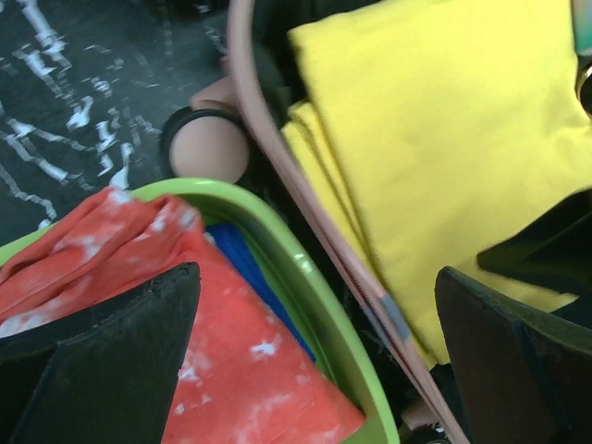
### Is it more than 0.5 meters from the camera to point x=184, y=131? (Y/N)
N.

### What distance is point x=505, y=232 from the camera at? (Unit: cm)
Approximately 31.8 centimeters.

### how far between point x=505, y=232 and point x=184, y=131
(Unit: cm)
Approximately 25.8 centimeters.

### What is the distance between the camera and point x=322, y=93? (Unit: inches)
Approximately 10.0 inches.

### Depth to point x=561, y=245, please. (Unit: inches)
Approximately 8.3 inches.

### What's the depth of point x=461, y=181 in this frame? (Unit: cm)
Approximately 30.0 centimeters.

